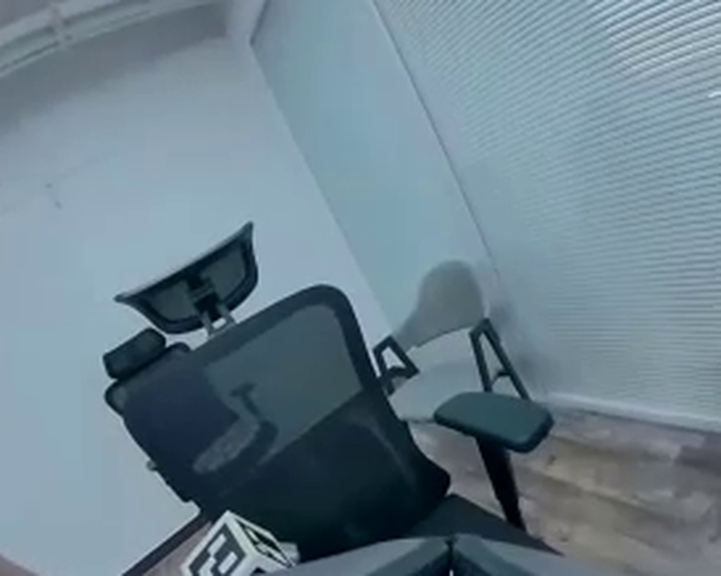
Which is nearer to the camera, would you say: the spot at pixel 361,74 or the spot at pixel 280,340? The spot at pixel 280,340 is nearer.
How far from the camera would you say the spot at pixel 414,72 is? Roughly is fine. It's roughly 5 feet from the lens.
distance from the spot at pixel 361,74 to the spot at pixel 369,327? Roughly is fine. About 5 feet apart.
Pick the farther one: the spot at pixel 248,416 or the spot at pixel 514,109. The spot at pixel 514,109 is deeper.
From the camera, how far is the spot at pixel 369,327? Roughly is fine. I'd say 8 feet.
